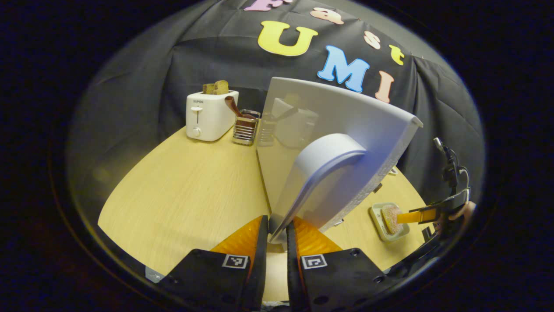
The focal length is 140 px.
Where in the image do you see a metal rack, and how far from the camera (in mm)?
[245,127], 441 mm

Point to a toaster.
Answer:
(209, 115)

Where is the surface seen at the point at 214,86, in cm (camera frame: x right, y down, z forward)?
(-22.0, -28.0, 40.0)

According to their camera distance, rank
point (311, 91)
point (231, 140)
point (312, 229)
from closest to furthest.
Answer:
point (312, 229) → point (311, 91) → point (231, 140)

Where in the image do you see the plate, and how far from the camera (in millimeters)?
[382, 228], 245 millimeters

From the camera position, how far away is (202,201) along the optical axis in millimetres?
246

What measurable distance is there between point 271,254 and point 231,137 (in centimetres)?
44.9

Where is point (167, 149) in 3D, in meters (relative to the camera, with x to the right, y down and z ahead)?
(-0.344, -0.026, 0.343)

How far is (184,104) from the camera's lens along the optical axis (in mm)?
633

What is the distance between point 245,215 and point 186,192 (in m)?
0.142

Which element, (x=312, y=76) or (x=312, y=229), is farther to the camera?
(x=312, y=76)

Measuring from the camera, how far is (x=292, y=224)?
11.3 centimetres

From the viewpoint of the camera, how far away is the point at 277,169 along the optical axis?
227 millimetres

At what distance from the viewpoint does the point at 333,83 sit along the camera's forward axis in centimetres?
76.4

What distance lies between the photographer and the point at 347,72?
0.699 metres

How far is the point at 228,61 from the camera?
1.885ft

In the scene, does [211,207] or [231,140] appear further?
[231,140]

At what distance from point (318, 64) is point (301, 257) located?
98.3 centimetres

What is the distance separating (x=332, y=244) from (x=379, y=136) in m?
0.091

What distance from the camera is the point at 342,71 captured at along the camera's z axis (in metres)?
0.696
